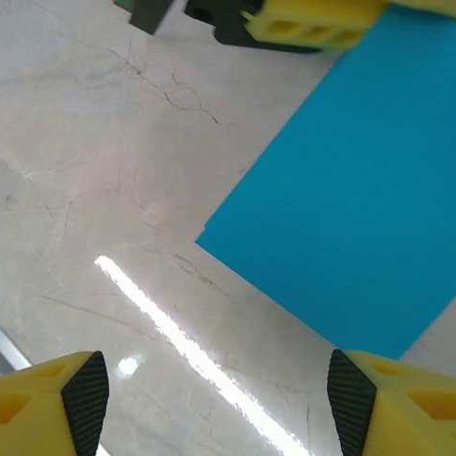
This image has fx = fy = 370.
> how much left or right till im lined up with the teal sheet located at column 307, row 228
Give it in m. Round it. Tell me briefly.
Should be 0.03 metres to the right.
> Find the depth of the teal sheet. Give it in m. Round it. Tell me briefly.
Approximately 0.12 metres.
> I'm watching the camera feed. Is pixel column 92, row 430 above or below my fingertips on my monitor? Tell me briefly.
Pixel column 92, row 430 appears below the fingertips in the camera image.
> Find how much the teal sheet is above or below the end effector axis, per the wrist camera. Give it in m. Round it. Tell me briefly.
Nudge it 0.02 metres up.
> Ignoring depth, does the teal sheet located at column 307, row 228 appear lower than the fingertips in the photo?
No.
